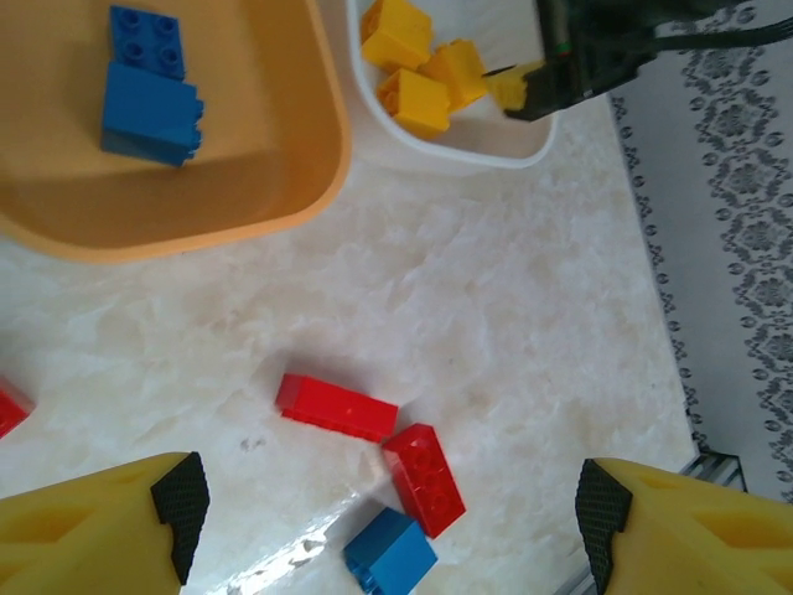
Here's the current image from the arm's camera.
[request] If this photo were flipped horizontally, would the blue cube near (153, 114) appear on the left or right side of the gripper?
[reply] right
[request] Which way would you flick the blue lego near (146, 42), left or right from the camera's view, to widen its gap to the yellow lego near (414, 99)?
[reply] left
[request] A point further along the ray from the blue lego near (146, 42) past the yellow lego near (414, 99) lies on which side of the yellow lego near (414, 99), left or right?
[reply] right
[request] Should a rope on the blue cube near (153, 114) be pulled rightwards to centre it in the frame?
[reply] yes
